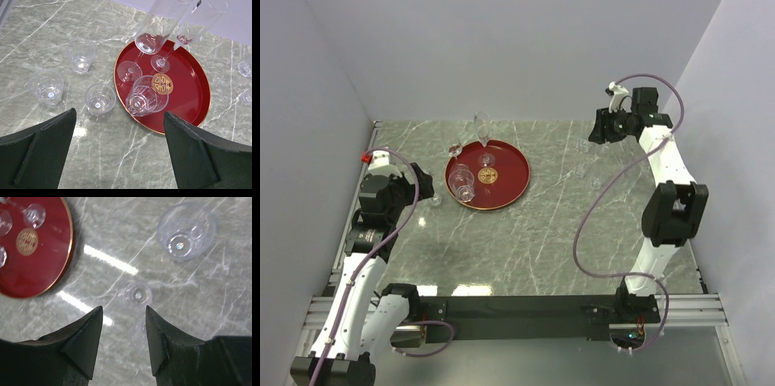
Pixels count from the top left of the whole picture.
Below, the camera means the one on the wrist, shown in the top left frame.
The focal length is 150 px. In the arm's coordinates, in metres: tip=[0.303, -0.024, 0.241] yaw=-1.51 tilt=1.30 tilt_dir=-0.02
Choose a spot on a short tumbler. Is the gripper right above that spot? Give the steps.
Short tumbler: at (81, 56)
Spot straight below the gripper: (94, 140)
Error right in the image ~ -0.056 m
Error up in the image ~ 0.215 m
Image right, in the arm's axes = (cos(yaw), sin(yaw)) = (cos(-1.51), sin(-1.51)) = (0.061, -0.998)
Image up, in the arm's axes = (-sin(yaw), cos(yaw)) = (0.998, 0.061)
Move = error right * image right + error up * image up = -0.056 * (0.061, -0.998) + 0.215 * (0.998, 0.061) = (0.211, 0.069) m
New position = tip + move = (0.303, -0.024) + (0.211, 0.069) = (0.514, 0.045) m
Distance to move = sqrt(0.211**2 + 0.069**2) = 0.222 m
Lined up (within 0.02 m)? 0.222 >= 0.02, so no
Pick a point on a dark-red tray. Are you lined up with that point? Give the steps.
Dark-red tray: at (188, 98)
Spot straight below the gripper: (94, 140)
Error right in the image ~ 0.267 m
Error up in the image ~ 0.135 m
Image right, in the arm's axes = (cos(yaw), sin(yaw)) = (cos(-1.51), sin(-1.51)) = (0.061, -0.998)
Image up, in the arm's axes = (-sin(yaw), cos(yaw)) = (0.998, 0.061)
Move = error right * image right + error up * image up = 0.267 * (0.061, -0.998) + 0.135 * (0.998, 0.061) = (0.151, -0.258) m
New position = tip + move = (0.303, -0.024) + (0.151, -0.258) = (0.454, -0.282) m
Distance to move = sqrt(0.151**2 + (-0.258)**2) = 0.299 m
Lined up (within 0.02 m)? 0.299 >= 0.02, so no
